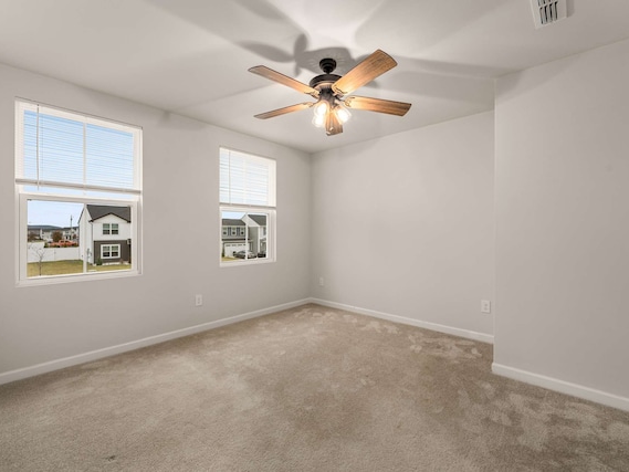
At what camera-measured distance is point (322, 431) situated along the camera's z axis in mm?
1930

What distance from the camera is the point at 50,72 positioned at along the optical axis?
266 cm

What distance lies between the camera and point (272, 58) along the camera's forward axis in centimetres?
238

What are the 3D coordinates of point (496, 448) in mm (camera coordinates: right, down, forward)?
(1038, 1206, 1757)

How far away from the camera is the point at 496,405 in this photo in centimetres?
218

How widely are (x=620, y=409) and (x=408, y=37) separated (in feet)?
9.62

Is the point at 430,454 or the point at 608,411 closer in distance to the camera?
the point at 430,454

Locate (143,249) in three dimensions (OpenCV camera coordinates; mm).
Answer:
(-1786, 140, 3323)

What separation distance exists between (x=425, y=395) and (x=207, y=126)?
3.64 metres

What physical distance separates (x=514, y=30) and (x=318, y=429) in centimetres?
285

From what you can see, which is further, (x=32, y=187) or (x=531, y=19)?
(x=32, y=187)

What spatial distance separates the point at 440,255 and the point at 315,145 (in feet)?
7.90

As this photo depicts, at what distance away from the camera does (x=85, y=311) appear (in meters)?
2.96

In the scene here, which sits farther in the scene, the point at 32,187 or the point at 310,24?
the point at 32,187

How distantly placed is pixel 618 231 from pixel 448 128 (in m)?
2.06

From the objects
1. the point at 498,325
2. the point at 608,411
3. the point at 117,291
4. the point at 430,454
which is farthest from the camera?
the point at 117,291

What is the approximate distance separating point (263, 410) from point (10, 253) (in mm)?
2380

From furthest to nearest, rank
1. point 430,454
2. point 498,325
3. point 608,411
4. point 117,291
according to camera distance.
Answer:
point 117,291 > point 498,325 > point 608,411 > point 430,454

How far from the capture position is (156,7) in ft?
6.19

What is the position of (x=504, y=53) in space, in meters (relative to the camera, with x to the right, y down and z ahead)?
(1.40, -1.34, 2.27)

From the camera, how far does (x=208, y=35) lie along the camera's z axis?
7.00 ft

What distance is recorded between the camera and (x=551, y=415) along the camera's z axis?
2065 millimetres

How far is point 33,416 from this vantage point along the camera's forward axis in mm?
2115
